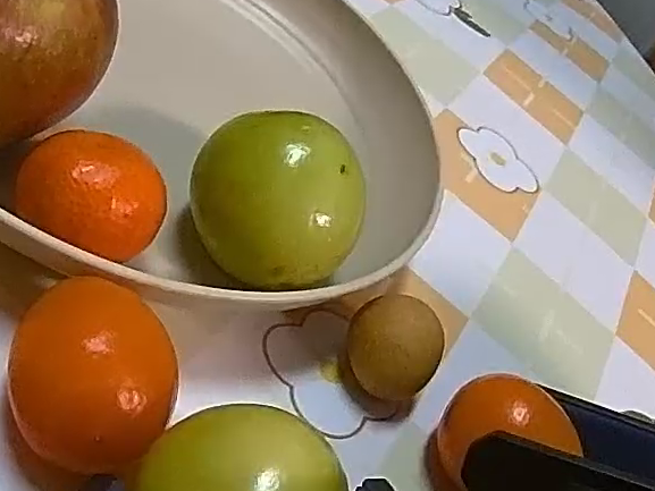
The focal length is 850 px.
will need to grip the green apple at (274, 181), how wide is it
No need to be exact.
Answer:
5 cm
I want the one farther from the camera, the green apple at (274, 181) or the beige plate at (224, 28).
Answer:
the beige plate
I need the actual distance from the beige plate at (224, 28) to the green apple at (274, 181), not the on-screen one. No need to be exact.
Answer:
12 cm
